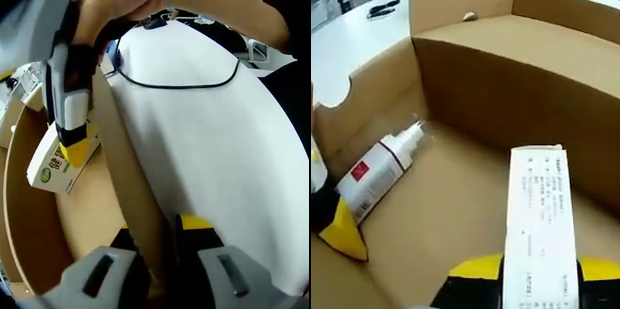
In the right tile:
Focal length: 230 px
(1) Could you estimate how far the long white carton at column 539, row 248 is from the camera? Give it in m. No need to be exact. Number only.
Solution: 0.08
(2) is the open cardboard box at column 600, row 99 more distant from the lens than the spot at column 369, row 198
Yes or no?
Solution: No.
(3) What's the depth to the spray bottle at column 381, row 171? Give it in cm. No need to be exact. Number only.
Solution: 17
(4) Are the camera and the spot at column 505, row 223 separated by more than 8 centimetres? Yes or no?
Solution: Yes.
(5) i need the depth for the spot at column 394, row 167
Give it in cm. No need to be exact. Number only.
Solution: 18
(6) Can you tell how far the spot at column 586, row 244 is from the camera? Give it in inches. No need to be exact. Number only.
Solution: 5
